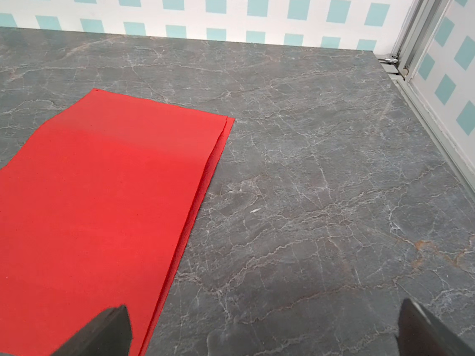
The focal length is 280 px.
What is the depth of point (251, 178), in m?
0.247
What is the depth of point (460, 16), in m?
0.361
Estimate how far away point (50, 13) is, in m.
0.412
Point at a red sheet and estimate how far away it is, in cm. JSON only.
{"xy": [64, 242], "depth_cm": 19.2}
